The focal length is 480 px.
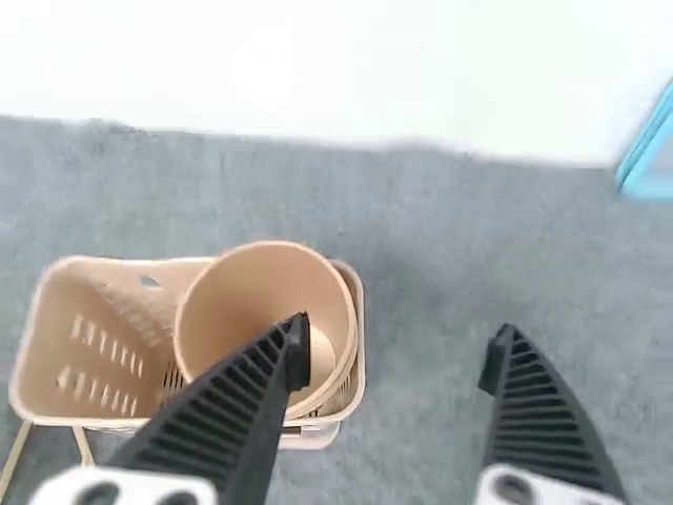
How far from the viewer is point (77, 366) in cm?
26.8

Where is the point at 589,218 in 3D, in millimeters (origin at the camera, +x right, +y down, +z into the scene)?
(226, -26, 421)

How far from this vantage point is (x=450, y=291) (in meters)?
0.39

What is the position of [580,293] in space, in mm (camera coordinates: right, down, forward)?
(203, 37, 391)

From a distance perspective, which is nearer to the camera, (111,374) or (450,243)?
(111,374)

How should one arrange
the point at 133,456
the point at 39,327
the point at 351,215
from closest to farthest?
the point at 133,456, the point at 39,327, the point at 351,215

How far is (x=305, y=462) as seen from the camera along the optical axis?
13.14 inches

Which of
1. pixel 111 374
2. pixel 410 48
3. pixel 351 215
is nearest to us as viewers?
pixel 111 374

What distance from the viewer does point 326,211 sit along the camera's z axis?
0.42m

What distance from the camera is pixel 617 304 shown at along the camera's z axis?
0.39 meters

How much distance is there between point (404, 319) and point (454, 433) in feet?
0.29

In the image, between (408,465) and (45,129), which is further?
(45,129)

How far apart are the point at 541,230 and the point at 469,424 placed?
0.18 meters

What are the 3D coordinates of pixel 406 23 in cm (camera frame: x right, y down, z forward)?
(5.3, -15.9, 34.0)

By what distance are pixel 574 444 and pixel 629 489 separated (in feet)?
1.05

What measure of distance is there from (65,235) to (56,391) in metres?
0.20

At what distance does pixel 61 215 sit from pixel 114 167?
6.1 centimetres

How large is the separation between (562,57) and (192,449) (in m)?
0.37

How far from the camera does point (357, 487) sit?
0.33 m

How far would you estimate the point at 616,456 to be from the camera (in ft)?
1.11

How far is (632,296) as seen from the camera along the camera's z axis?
0.39 metres

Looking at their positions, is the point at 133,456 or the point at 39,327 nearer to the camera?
the point at 133,456

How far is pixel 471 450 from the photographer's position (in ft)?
1.11
